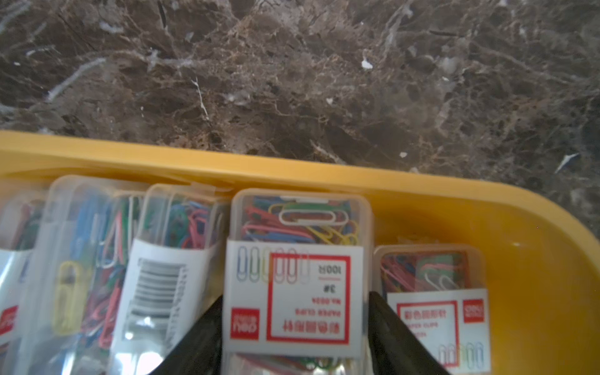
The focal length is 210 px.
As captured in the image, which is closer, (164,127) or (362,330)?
(362,330)

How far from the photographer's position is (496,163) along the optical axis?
0.427ft

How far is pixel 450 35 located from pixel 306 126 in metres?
0.11

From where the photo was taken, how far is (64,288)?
0.07 m

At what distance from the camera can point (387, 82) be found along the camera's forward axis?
5.14 inches

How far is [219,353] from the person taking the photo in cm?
7.0

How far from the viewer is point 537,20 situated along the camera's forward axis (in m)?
0.13

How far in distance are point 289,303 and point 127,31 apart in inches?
6.80

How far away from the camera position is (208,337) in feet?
0.22

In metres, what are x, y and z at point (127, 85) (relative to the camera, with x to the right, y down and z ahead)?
(-0.105, -0.057, 0.128)

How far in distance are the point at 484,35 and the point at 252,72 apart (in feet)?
0.48

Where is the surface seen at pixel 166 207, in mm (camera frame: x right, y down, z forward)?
(-46, 7, 73)

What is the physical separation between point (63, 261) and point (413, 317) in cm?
13.9

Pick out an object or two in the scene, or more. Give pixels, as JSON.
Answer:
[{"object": "yellow tray", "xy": [325, 169]}]

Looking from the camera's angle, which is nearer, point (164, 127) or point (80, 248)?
point (80, 248)

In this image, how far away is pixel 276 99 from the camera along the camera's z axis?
5.09 inches

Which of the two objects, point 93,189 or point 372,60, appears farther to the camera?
point 372,60

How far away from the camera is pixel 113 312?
0.232 feet
